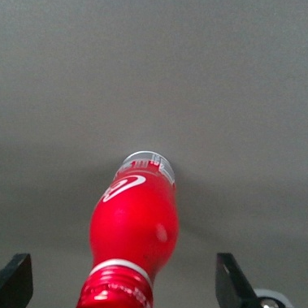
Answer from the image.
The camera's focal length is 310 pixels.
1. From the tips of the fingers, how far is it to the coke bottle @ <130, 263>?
About 24 mm straight-line.
